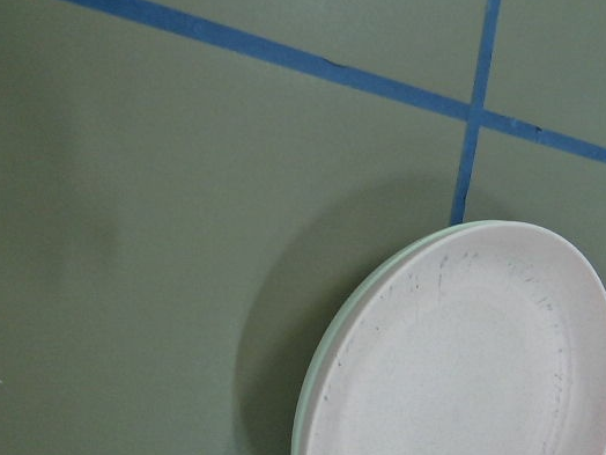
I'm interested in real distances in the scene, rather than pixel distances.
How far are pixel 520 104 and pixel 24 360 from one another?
0.981 ft

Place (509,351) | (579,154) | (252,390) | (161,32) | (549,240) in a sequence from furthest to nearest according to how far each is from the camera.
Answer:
(579,154) → (509,351) → (549,240) → (252,390) → (161,32)

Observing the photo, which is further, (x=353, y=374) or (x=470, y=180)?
(x=470, y=180)

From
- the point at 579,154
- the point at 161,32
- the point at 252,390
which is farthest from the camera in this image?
the point at 579,154

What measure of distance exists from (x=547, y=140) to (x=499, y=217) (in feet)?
0.197

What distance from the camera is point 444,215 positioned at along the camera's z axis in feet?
1.021

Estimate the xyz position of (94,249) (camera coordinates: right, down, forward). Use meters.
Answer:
(-0.089, 0.009, 0.228)

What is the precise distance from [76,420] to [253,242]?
111 millimetres

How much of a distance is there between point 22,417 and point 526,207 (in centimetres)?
29.8

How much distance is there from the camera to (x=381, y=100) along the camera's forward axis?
284mm

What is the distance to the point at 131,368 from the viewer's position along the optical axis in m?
0.240

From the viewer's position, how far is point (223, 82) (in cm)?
24.6

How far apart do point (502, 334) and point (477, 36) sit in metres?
0.173

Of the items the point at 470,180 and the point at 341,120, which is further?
the point at 470,180

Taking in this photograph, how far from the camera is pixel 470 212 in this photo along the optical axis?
31.9cm

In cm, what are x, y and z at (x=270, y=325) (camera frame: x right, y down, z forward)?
(-1.7, 4.9, 26.8)

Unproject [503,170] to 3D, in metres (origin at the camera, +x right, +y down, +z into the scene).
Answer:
(0.121, -0.034, 0.328)

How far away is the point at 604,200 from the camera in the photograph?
0.372 m

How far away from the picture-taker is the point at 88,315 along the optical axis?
22.9 cm

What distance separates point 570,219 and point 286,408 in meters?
0.225

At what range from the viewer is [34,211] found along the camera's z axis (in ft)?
0.708

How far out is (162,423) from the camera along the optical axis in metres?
0.249
